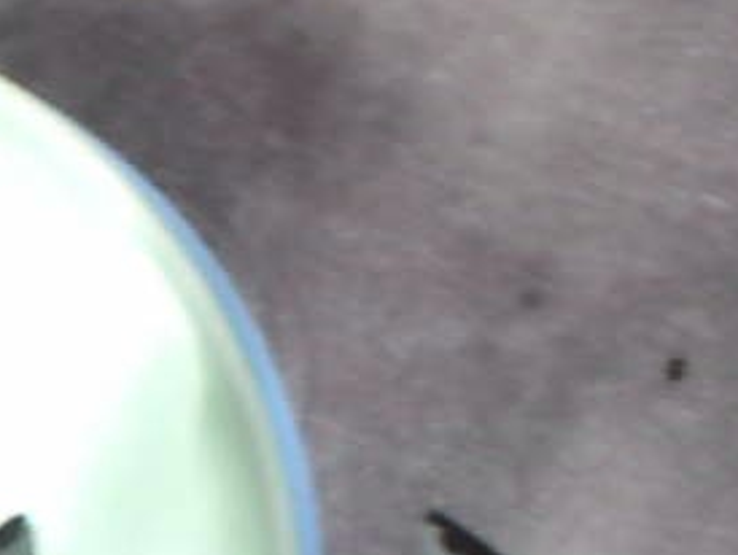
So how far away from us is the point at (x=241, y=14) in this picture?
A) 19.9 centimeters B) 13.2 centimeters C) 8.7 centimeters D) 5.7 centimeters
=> A
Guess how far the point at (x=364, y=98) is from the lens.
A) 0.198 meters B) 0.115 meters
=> A
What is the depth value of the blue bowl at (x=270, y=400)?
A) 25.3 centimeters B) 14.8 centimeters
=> B
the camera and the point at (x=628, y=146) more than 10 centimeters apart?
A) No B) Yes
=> B
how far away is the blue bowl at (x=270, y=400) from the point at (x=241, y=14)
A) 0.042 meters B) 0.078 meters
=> B
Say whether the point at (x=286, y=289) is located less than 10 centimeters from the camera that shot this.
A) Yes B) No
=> B
